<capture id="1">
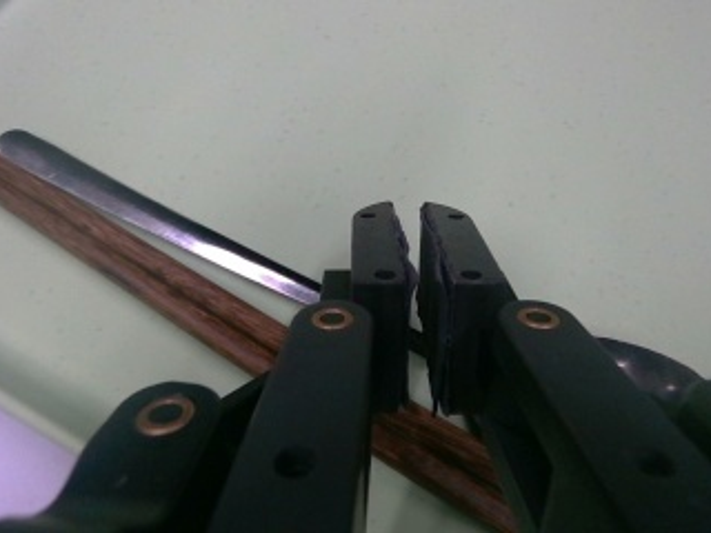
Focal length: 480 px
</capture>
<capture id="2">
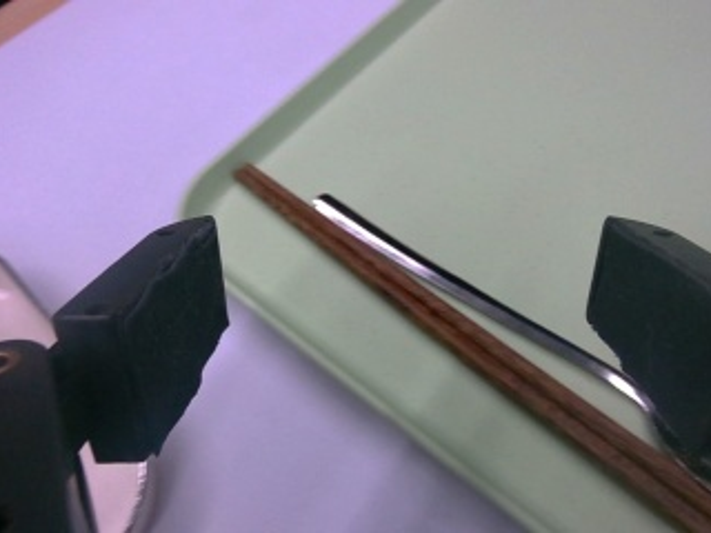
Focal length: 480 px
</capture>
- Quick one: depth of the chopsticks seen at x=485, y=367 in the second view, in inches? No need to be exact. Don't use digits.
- Six inches
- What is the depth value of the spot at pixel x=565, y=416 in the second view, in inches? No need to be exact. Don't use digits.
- Six inches
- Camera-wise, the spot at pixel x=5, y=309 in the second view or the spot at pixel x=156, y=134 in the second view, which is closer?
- The spot at pixel x=5, y=309 in the second view
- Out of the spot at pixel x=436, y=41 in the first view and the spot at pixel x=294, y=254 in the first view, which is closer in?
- The spot at pixel x=294, y=254 in the first view
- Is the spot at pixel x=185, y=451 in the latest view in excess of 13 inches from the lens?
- No
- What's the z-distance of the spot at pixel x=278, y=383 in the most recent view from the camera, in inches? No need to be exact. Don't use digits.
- Seven inches
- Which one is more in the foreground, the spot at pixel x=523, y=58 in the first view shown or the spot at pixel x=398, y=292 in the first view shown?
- The spot at pixel x=398, y=292 in the first view shown
